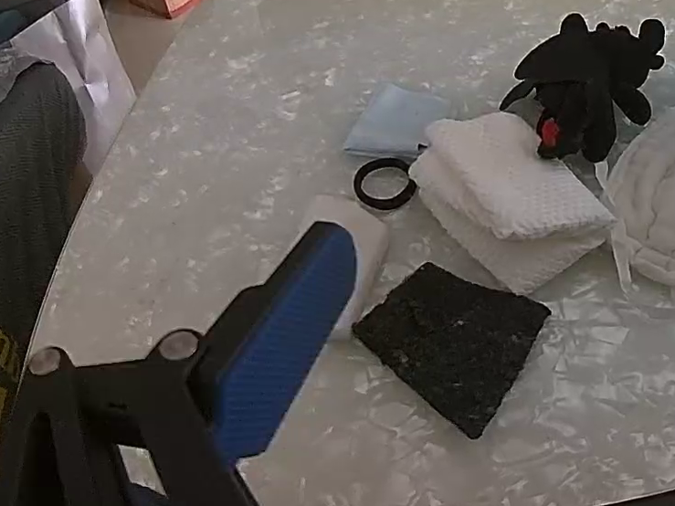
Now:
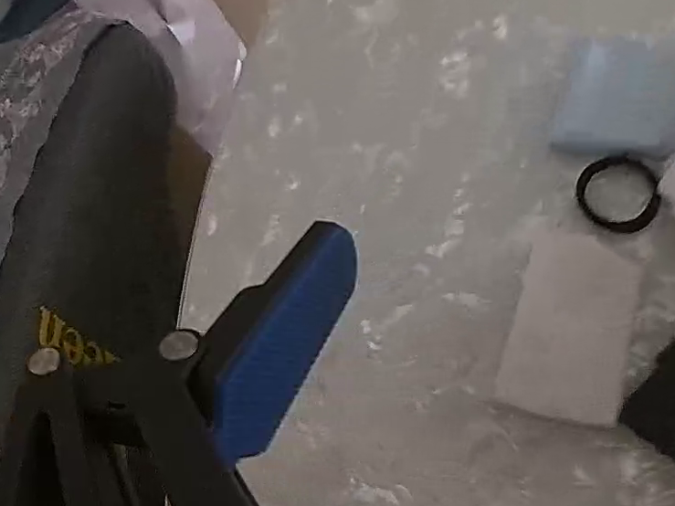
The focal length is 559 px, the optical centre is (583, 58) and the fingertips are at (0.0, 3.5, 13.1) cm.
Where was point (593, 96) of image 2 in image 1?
[381, 119]
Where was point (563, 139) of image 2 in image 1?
[353, 146]
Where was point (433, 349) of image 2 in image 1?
[234, 280]
